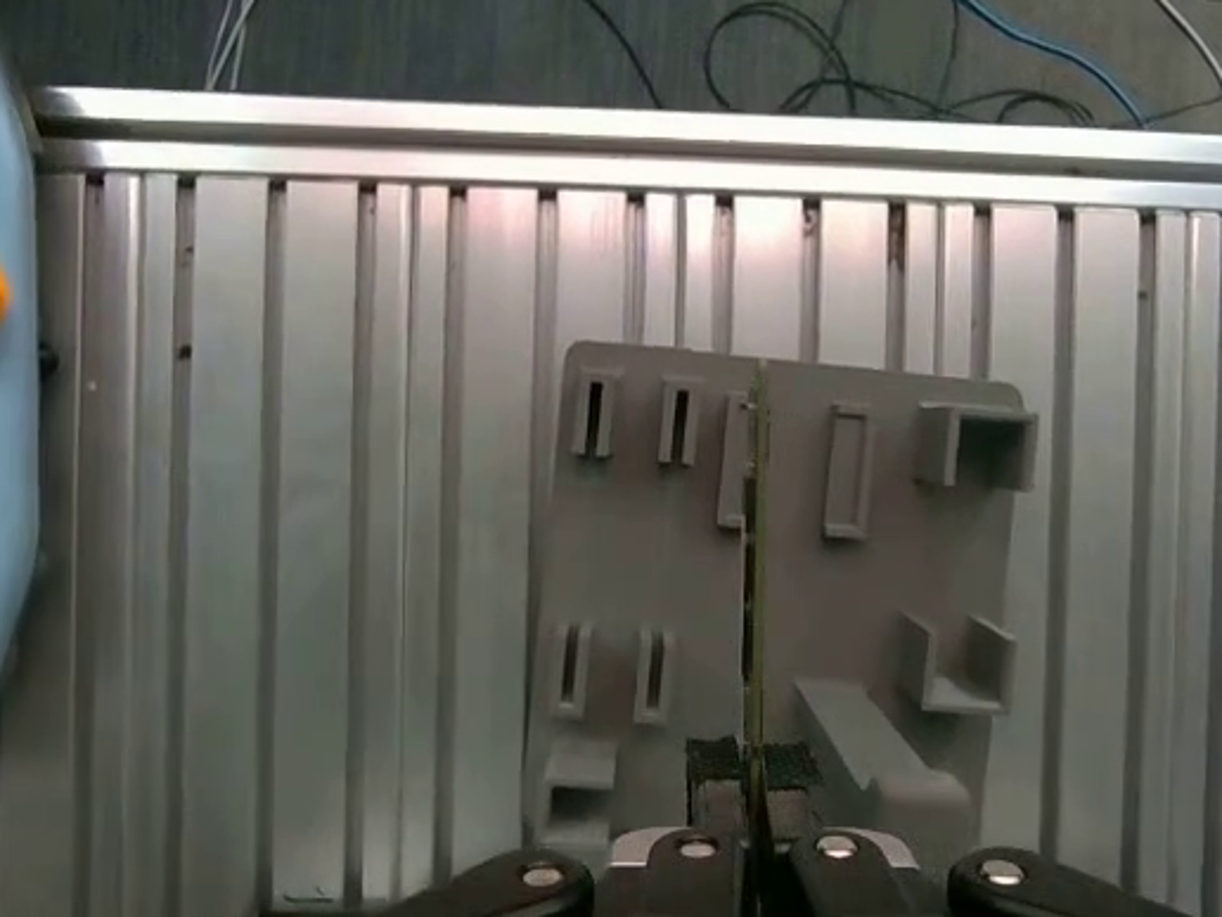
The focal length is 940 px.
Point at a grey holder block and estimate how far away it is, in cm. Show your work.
Pixel: (972, 683)
Edges: (901, 664), (1012, 664)
Apparent size = 1012 - 901 = 111 px
Actual size ≈ 4.6 cm
Distance from the camera = focal length * actual size / apparent size = 940 * 4.6 / 111 = 39.0 cm
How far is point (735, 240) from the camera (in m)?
0.424
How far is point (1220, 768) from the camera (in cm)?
43.5
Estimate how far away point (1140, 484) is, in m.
0.436
